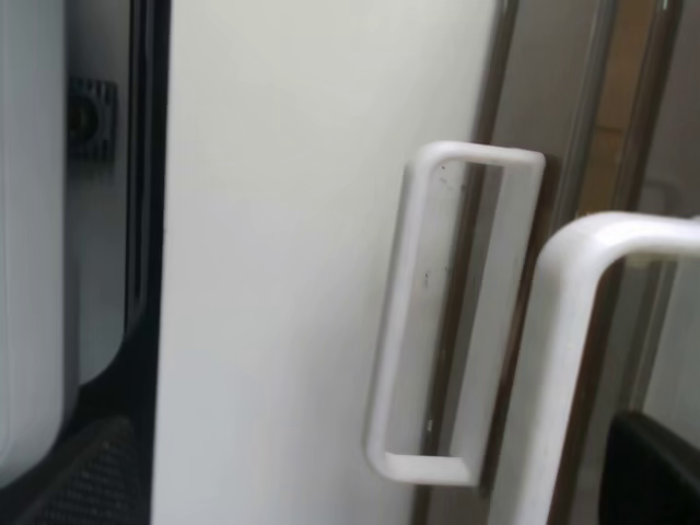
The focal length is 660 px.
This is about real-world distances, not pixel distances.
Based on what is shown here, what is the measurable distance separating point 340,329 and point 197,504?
91 mm

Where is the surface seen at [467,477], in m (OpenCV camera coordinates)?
(0.034, 0.063, 0.199)

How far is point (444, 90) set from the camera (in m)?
0.23

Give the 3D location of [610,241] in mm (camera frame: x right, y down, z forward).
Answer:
(45, -4, 118)

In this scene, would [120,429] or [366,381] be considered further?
[366,381]

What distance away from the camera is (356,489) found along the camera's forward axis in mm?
270

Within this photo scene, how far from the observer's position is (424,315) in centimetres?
25.2

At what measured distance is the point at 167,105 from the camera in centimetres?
22.7

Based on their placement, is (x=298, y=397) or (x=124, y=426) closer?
(x=124, y=426)

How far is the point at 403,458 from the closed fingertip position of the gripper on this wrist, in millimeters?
96

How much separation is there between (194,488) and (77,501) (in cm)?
18.3

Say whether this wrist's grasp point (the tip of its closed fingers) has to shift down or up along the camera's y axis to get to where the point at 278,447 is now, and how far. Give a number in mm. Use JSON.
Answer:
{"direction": "down", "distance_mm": 43}

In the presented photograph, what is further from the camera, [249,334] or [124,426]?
[249,334]

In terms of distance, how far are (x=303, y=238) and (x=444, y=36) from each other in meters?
0.09

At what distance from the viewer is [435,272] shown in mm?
247

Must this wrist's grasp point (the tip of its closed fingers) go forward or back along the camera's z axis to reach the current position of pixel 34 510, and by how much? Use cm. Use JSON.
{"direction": "back", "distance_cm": 3.3}

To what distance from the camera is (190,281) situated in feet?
0.80

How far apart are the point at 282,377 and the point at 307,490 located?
50 millimetres

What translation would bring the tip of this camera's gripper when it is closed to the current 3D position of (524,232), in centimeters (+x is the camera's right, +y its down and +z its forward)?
(4.3, -3.8, 5.6)

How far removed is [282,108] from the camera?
23.0 cm

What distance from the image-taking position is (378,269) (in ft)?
0.81

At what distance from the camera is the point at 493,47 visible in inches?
9.07

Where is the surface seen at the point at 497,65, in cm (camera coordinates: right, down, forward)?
(5.0, -6.8, 23.0)

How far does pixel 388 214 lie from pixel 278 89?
2.31 inches

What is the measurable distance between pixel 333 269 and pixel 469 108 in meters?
0.07
